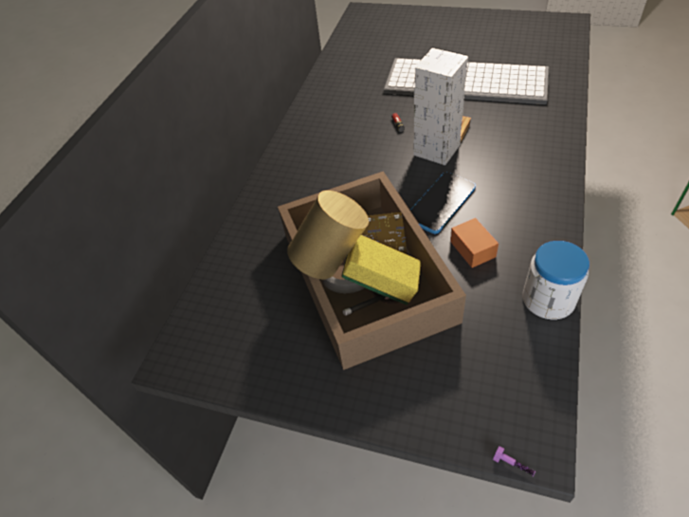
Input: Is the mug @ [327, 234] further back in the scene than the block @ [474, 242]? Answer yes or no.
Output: no
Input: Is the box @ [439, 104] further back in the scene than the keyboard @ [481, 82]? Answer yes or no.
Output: no
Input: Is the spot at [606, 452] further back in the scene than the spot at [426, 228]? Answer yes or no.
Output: yes
